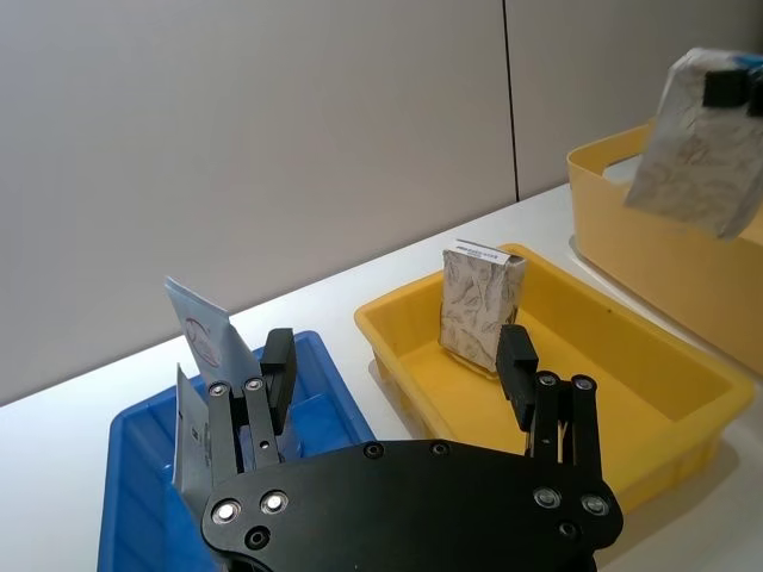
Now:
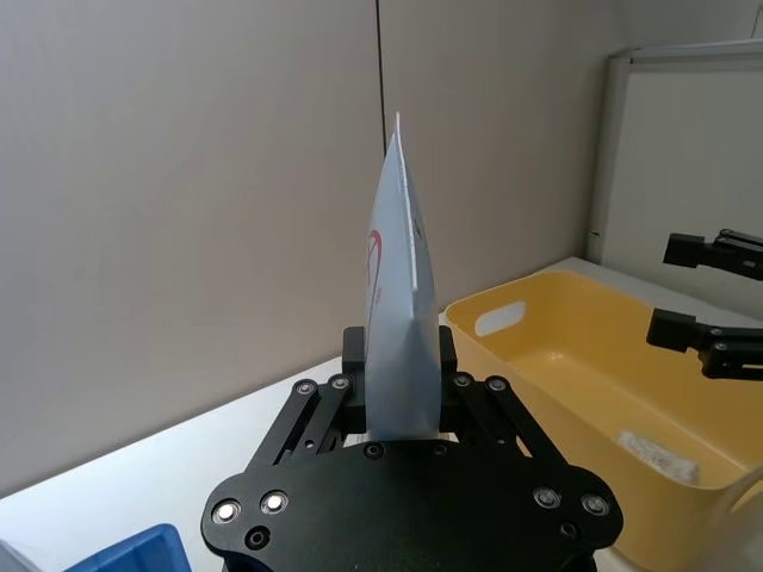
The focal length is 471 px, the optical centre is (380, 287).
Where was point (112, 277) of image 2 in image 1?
[251, 140]
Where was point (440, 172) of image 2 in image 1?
[562, 19]
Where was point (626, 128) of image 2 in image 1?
out of view
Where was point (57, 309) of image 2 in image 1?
[212, 170]
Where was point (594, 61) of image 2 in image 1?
out of view
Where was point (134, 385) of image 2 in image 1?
[277, 243]
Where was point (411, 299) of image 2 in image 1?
moved
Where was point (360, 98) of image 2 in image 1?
out of view
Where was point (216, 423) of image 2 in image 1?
[348, 281]
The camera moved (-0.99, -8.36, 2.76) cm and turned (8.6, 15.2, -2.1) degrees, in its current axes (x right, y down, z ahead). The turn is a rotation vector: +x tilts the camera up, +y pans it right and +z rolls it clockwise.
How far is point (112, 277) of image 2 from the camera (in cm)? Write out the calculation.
Match in image 1: (251, 140)
Lens distortion: small
With the camera's turn undone = (251, 140) rotated by (-8.6, -15.2, 2.1) degrees = (115, 196)
Disparity in y = 196 - 277 = -81 px
Pixels from centre = 196 - 287 = -91 px
Depth = (focal length * move down - pixels from centre * move ahead) / disparity = (471 * (-8.36) - (-91) * 2.76) / (-81) = (-3937.56 - (-251.16)) / (-81) = -3686.4 / (-81) = 45.5 cm
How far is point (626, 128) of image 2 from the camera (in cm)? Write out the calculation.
Match in image 1: out of view, so can't triangulate
Depth ~ 80.1 cm
